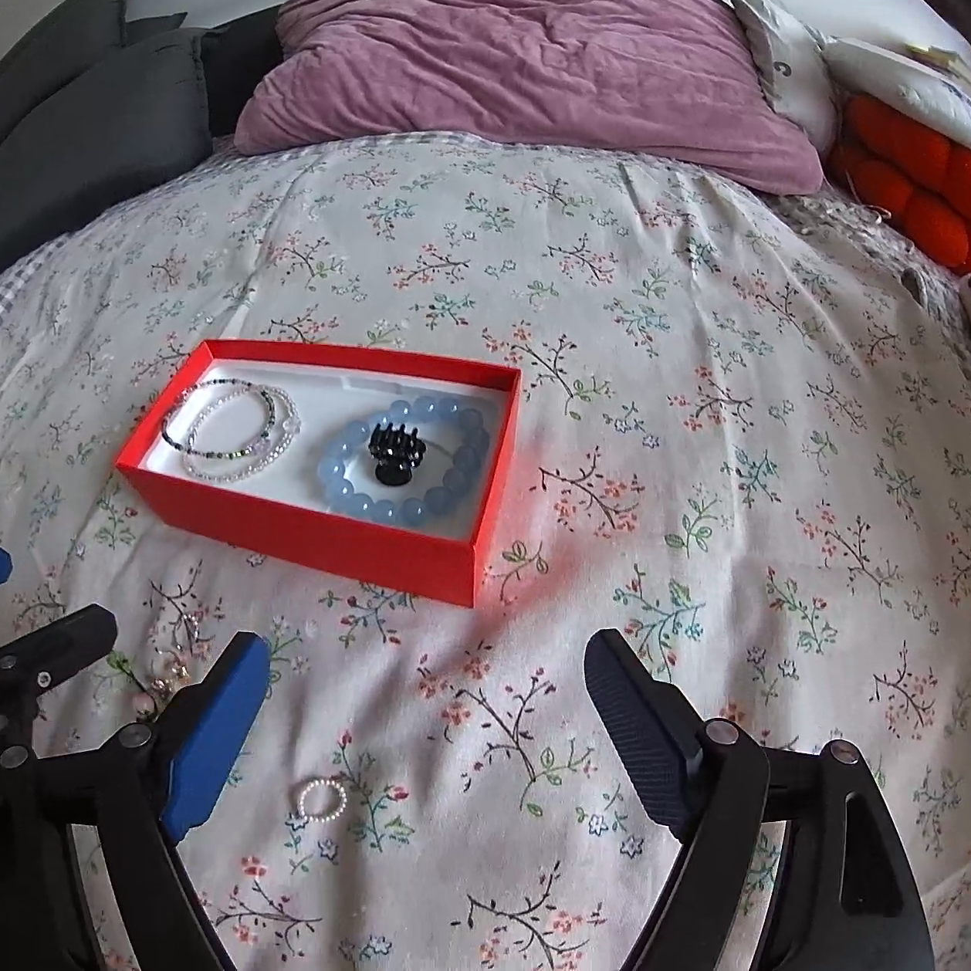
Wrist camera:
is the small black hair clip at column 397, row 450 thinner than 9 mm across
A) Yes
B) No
B) No
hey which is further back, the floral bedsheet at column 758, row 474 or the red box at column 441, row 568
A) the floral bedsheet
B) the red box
A) the floral bedsheet
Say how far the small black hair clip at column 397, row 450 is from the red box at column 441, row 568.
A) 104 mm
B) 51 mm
B) 51 mm
